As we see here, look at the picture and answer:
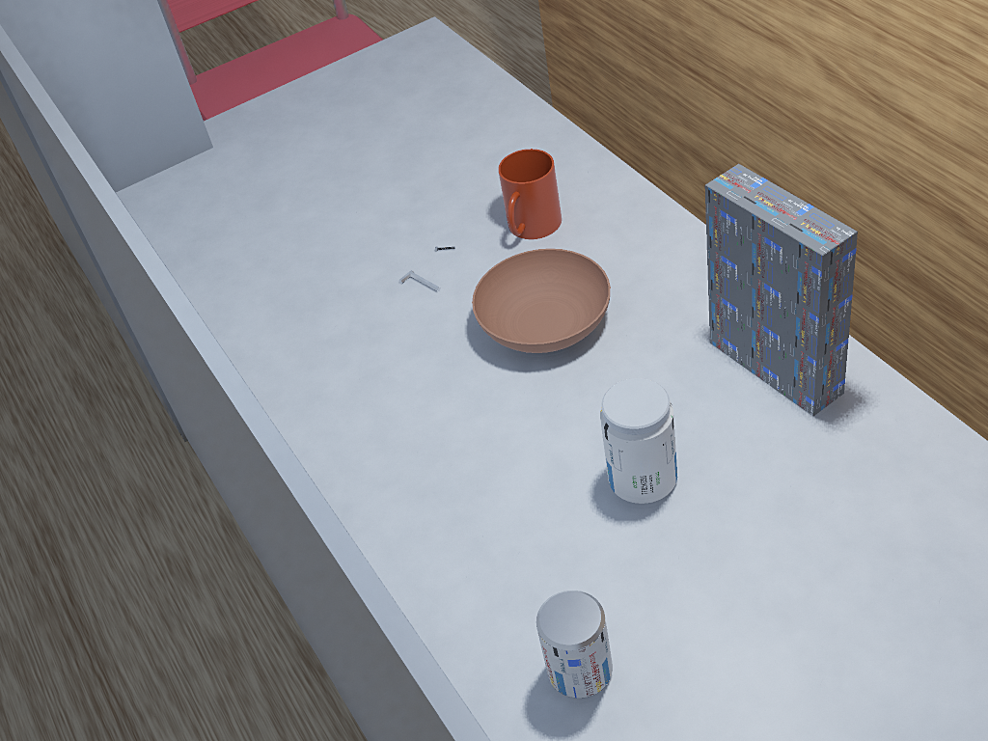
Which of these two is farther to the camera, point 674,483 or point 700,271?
point 700,271

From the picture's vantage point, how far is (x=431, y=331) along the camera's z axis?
1.803 meters

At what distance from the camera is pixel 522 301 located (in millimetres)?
1809

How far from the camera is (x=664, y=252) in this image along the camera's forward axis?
1.846 m

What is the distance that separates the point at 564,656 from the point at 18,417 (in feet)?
6.019

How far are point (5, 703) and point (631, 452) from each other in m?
1.385

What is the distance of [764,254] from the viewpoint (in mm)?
1479

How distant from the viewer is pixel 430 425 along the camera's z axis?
1.674 m

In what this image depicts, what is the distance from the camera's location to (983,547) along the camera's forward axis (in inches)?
55.71

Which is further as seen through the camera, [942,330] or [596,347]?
[942,330]

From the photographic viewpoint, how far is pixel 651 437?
143.7cm

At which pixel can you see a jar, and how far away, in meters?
[639, 440], 1.437 meters

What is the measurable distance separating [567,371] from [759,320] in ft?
0.927

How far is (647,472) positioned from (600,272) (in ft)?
1.265

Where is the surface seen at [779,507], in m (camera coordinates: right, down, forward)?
(0.348, 0.168, 1.495)

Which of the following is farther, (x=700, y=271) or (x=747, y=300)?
(x=700, y=271)

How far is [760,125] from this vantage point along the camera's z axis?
2.062 m

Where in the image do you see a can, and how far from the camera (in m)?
[575,644], 1.282 m

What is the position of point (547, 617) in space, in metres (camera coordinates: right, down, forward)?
(0.057, 0.264, 1.309)
